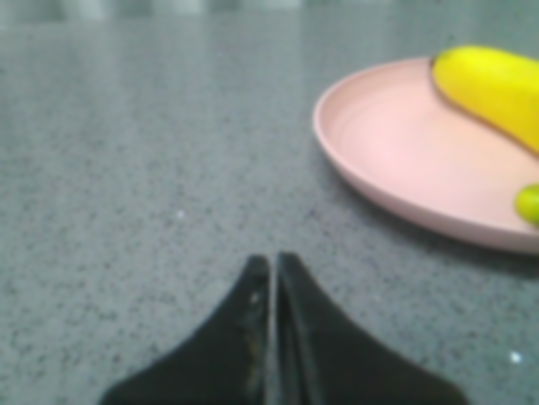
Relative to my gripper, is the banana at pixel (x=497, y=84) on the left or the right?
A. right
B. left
A.
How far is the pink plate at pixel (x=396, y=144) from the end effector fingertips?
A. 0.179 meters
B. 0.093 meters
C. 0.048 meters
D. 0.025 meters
A.
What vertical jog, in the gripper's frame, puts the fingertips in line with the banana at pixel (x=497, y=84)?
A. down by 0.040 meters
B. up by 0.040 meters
B.
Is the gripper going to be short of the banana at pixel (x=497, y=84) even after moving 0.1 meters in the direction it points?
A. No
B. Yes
B.
